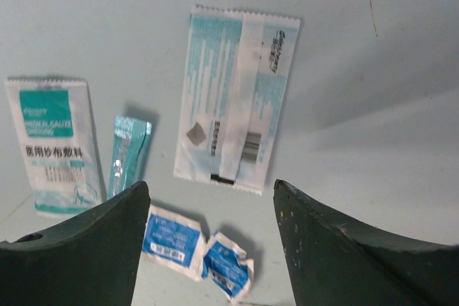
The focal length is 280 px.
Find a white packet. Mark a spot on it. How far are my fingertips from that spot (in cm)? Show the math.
Where the fingertips would meet: at (210, 185), depth ~ 14.9 cm
White packet: at (49, 102), depth ~ 18.1 cm
Ahead = object depth - fingertip depth = 18.1 - 14.9 = 3.2 cm
Right of the fingertips ~ -10.8 cm
Down from the fingertips ~ -5.2 cm
Total distance = sqrt(ahead**2 + right**2 + down**2) = sqrt(3.2**2 + (-10.8)**2 + (-5.2)**2) = 12.4 cm
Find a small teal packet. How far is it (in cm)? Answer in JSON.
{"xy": [131, 129], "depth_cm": 17.7}
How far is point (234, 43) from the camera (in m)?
0.156
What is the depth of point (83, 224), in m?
0.085
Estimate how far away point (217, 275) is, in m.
0.200
